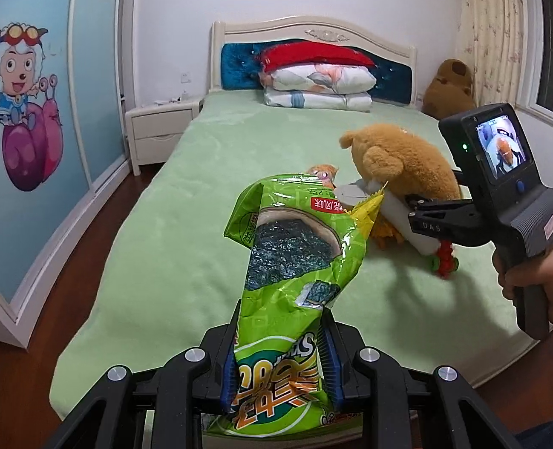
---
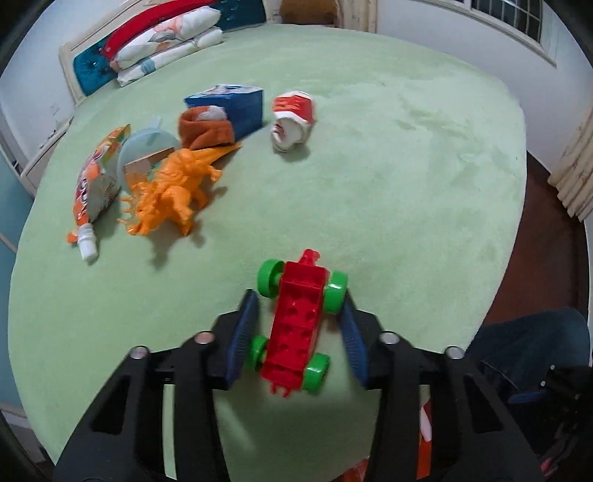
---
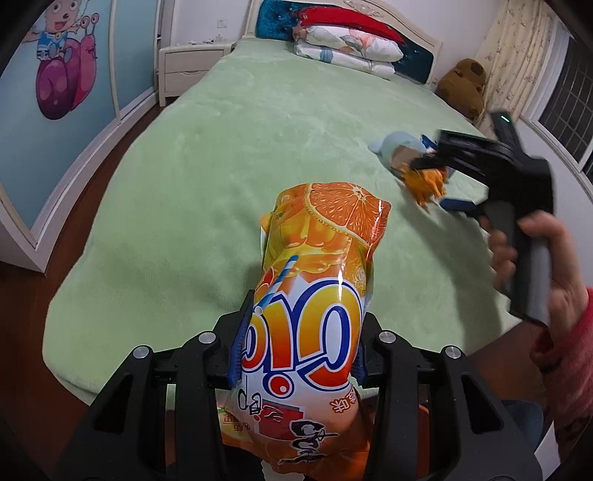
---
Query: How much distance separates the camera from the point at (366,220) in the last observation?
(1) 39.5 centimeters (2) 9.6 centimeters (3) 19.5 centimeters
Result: 2
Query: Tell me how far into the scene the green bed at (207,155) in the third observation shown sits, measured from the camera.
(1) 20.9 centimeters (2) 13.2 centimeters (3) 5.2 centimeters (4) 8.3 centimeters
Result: 1
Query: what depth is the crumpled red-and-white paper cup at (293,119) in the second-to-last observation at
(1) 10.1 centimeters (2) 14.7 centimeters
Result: 2
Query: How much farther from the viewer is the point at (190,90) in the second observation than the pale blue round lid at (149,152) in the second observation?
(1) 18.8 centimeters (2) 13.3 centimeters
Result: 1
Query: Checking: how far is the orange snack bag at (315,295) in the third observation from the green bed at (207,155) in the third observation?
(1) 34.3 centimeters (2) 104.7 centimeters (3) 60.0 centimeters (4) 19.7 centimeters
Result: 4
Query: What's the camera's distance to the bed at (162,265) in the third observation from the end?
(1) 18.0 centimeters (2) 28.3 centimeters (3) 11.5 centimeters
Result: 2
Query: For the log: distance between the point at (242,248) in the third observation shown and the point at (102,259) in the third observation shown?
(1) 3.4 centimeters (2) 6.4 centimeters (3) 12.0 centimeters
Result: 3
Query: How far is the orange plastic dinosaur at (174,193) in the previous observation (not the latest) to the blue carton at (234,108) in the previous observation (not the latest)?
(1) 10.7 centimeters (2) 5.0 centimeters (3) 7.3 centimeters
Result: 1
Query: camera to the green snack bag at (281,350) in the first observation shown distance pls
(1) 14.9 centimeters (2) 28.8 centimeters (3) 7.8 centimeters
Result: 3
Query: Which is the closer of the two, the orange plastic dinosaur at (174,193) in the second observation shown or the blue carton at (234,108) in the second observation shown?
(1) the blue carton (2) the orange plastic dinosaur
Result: 2
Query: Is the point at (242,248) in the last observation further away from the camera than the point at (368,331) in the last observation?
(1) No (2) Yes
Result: 2
